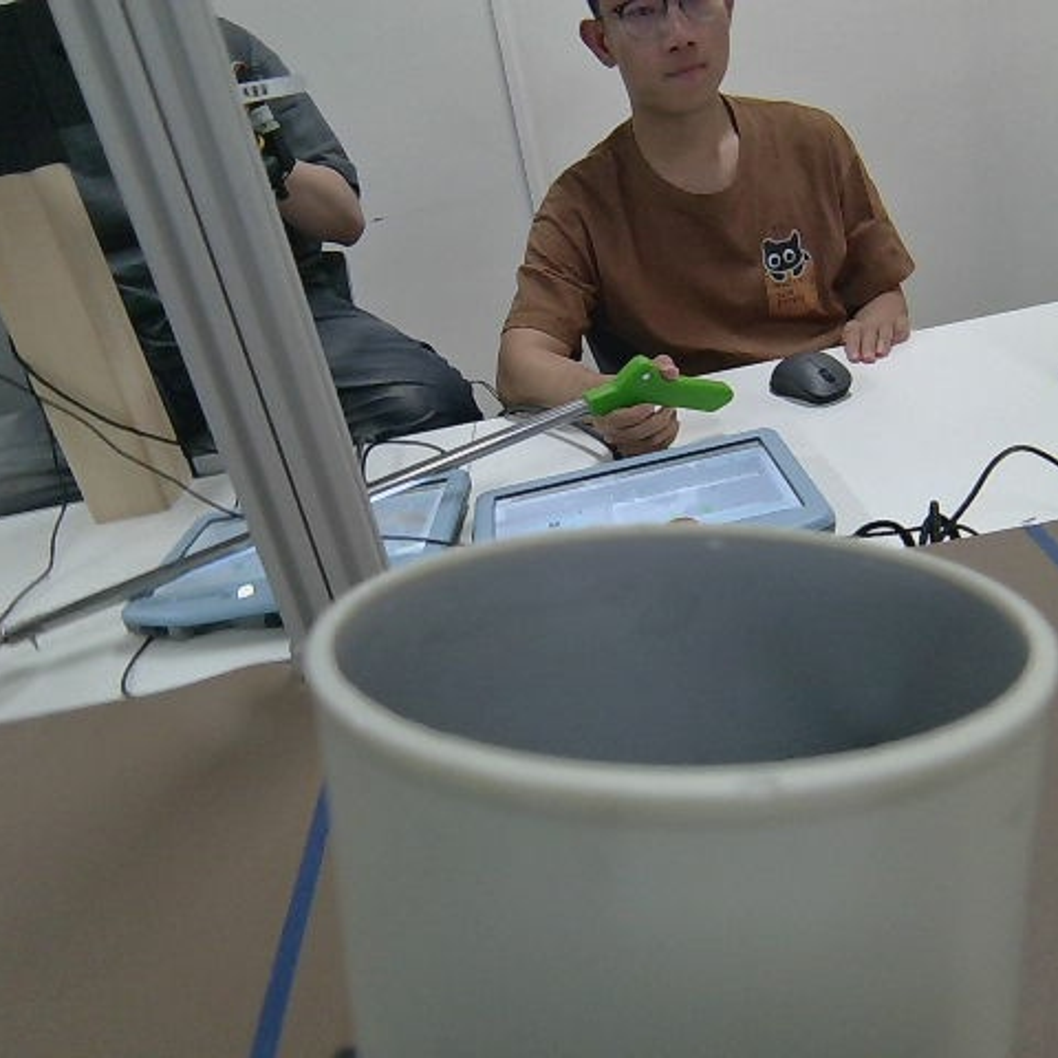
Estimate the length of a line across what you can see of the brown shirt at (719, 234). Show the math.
True size ~ 51.7 cm
Edge pixels: (519, 280), (878, 199)
Size in pixels = sqrt((878 - 519)**2 + (280 - 199)**2) = 368 px
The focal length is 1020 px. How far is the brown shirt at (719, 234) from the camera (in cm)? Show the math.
Depth = focal length * true size / size in pixels = 1020 * 51.7 / 368 = 143.3 cm
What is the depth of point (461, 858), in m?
0.079
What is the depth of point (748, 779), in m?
0.075
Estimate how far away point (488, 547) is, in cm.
13.8
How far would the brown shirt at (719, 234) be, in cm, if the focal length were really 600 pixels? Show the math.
Depth = focal length * true size / size in pixels = 600 * 51.7 / 368 = 84.3 cm
